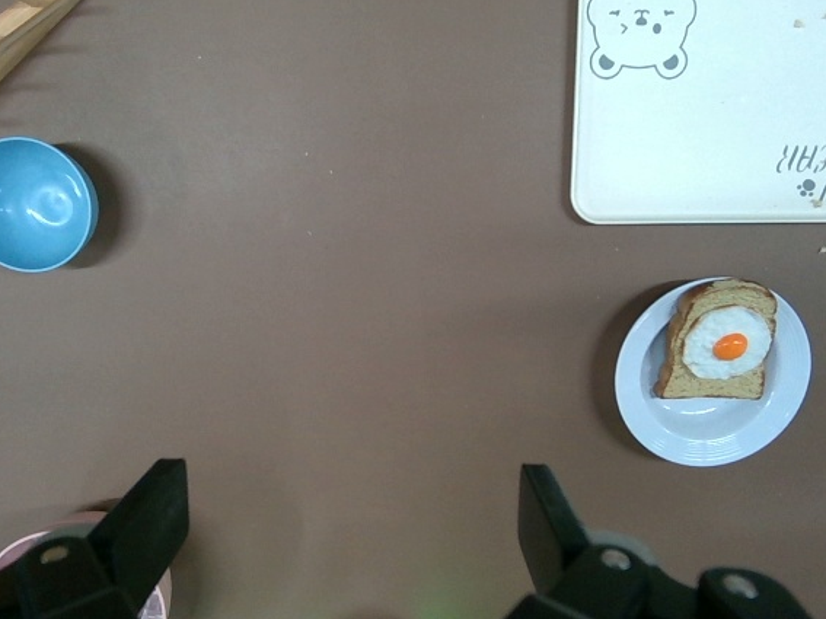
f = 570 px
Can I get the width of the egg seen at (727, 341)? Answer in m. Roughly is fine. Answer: 0.09 meters
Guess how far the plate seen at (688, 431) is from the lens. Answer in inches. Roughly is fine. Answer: 25 inches
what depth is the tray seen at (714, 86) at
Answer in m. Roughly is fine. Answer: 0.60 meters
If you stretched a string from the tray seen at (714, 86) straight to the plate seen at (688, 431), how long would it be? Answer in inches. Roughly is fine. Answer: 15 inches
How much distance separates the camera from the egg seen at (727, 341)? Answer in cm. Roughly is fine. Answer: 60 centimeters
